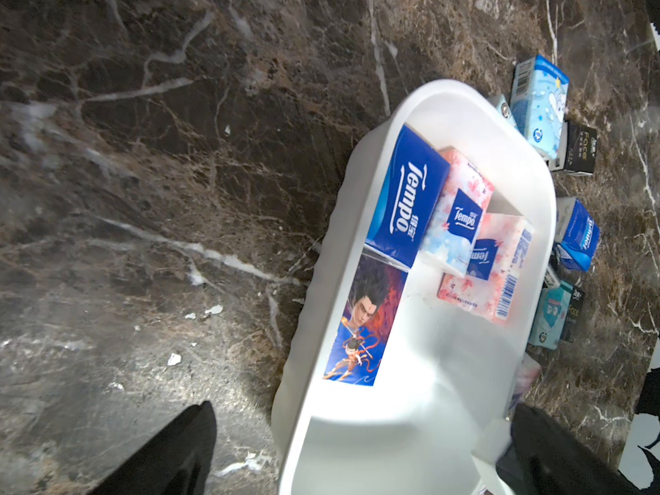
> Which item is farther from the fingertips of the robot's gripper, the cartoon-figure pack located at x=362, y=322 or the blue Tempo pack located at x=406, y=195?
The blue Tempo pack
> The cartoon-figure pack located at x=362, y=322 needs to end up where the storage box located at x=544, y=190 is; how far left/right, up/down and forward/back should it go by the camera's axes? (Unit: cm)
12.9 cm to the right, 8.0 cm up and 3.5 cm forward
